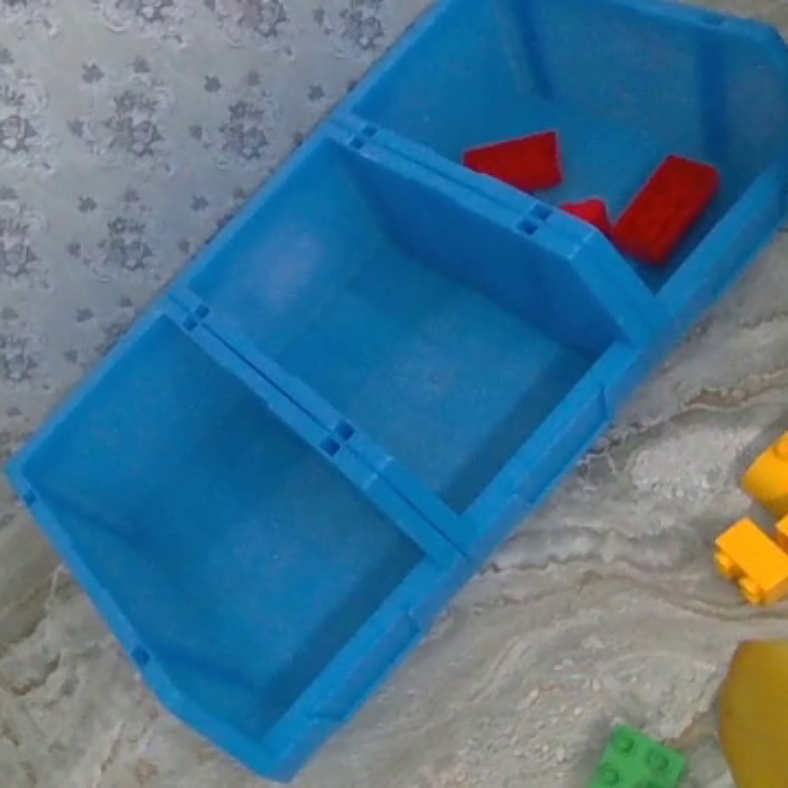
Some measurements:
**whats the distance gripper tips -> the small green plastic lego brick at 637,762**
approx 371 millimetres

